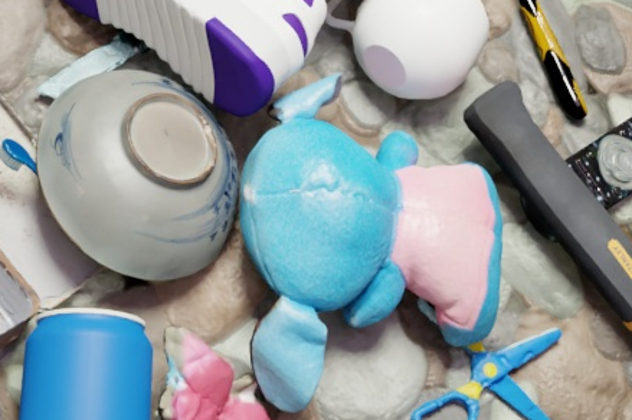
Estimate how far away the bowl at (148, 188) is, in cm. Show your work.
Opposite edges: (139, 70), (139, 280)
Physical size ≈ 13.7 cm
Size in pixels = 280 - 70 = 210 px
Focal length ≈ 1320 px
Depth = focal length · physical size / size in pixels = 1320 · 13.7 / 210 = 86.1 cm
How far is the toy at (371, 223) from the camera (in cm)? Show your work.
Opposite edges: (303, 86), (301, 410)
Physical size ≈ 21.3 cm
Size in pixels = √((303 - 301)² + (410 - 86)²) = 324 px
Depth = focal length · physical size / size in pixels = 1320 · 21.3 / 324 = 86.8 cm
